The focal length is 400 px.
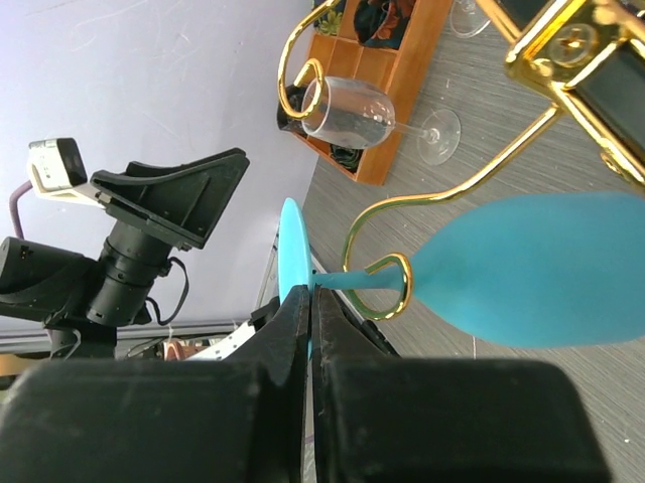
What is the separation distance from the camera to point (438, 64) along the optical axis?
0.49 metres

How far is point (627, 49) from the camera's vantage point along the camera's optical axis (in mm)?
74

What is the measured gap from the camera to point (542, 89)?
0.286 ft

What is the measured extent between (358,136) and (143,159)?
429mm

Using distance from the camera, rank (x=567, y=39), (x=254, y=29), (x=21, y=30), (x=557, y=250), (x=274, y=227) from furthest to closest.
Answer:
(x=274, y=227), (x=254, y=29), (x=21, y=30), (x=557, y=250), (x=567, y=39)

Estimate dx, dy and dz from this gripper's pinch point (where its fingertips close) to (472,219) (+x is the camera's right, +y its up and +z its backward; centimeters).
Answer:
(7.6, 3.0, -4.0)

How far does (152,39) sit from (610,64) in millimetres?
655

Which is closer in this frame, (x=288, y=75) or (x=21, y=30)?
(x=21, y=30)

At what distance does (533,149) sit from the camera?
1.261 feet

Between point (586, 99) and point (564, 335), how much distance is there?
0.13m

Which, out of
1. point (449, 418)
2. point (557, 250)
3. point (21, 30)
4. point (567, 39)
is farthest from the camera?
point (21, 30)

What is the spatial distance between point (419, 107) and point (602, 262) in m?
0.40

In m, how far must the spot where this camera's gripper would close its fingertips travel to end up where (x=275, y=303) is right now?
0.42

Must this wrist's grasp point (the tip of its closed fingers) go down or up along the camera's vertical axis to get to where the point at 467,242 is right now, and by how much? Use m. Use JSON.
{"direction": "up", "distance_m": 0.020}

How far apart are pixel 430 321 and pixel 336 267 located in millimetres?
224

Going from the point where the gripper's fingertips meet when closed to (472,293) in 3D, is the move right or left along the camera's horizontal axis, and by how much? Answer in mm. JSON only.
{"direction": "right", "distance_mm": 70}

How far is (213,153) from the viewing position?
0.72m

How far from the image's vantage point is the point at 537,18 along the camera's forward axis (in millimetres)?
84

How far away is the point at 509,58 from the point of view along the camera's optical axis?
0.09 metres

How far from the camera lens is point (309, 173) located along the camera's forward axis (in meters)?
0.78

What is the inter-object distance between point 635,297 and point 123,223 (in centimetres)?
36.2

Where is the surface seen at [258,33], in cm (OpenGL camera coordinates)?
(-9.6, 34.9, -64.5)

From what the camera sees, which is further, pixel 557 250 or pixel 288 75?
pixel 288 75

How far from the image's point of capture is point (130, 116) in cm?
62.8

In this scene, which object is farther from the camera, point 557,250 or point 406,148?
point 406,148

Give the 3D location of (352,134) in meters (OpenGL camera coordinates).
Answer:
(0.036, 0.114, -0.405)

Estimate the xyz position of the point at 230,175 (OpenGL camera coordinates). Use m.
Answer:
(-0.073, 0.059, -0.333)
